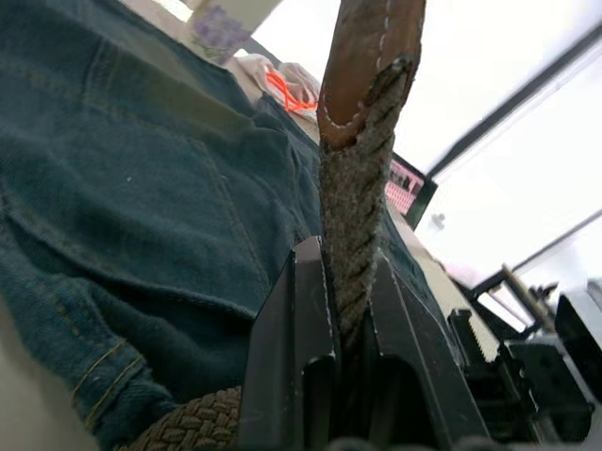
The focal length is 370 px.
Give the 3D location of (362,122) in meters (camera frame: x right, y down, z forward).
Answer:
(0.010, -0.017, 0.062)

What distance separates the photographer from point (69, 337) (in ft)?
0.374

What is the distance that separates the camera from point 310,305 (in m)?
0.064

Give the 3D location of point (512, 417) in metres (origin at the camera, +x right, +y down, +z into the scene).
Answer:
(0.107, 0.097, 0.184)

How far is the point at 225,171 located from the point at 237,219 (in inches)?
2.00

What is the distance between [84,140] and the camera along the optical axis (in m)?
0.198

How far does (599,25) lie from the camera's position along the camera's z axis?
1086 mm

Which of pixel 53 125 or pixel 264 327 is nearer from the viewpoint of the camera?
pixel 264 327

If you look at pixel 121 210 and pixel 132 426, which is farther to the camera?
pixel 121 210

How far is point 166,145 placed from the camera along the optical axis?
0.253 meters

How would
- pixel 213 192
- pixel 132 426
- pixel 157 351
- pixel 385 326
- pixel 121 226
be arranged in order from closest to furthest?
pixel 385 326 → pixel 132 426 → pixel 157 351 → pixel 121 226 → pixel 213 192

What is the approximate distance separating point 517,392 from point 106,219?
0.712 feet

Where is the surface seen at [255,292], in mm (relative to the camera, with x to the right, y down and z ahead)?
(-27, 39, 217)

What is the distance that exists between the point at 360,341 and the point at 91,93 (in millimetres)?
241

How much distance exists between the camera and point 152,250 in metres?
0.179

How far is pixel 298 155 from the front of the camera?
417 millimetres

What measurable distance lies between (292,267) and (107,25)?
0.337 metres

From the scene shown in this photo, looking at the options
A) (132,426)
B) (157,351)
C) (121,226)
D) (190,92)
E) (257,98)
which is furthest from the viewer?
(257,98)

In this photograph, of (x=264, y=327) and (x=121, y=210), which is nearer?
(x=264, y=327)

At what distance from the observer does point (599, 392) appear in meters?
0.170

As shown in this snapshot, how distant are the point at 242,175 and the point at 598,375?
0.255 m

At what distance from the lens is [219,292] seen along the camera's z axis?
0.637 feet

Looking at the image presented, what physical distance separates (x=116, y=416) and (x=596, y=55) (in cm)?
153.6
